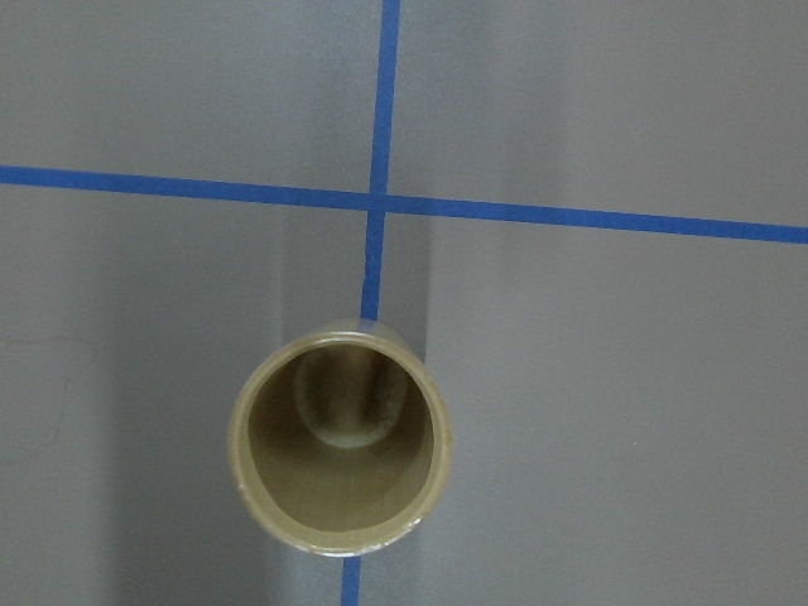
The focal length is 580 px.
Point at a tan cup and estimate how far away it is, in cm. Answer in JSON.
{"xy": [341, 447], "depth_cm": 31.1}
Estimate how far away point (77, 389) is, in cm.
32.8
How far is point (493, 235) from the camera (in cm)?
34.1
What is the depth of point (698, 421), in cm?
35.1
